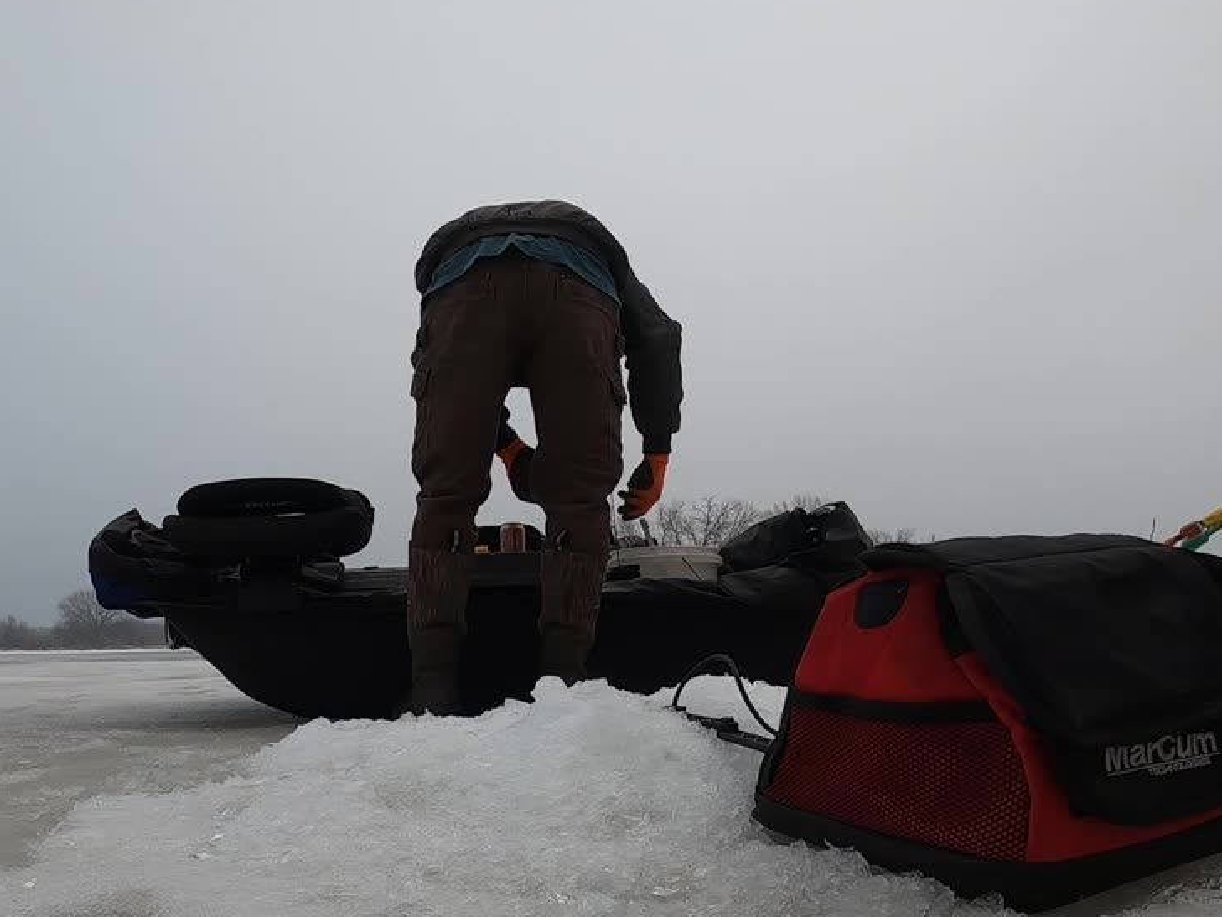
Input: Depth estimate for the mesh panel on bag seen at (911, 782), please. In mm, please. Leave out the unit.
Output: 638
Input: Give me the range from the camera to the red and black bag seen at (1028, 713). In mm, please. Leave out the unit.
Output: 600
Input: Give me the depth of the spot at pixel (1033, 877). In mm, please. Leave out the unit.
Output: 601
Input: Measure how far the red and black bag seen at (1028, 713) and the mesh panel on bag seen at (911, 782) are from each other. In mm, please. Leave out the unit.
Output: 75
Input: From the camera, how far is the spot at pixel (1061, 711) in mm? Leave out the unit.
Output: 594
Input: What distance is the spot at pixel (979, 703) from the camera at in mm? Leave out the unit.
Output: 620
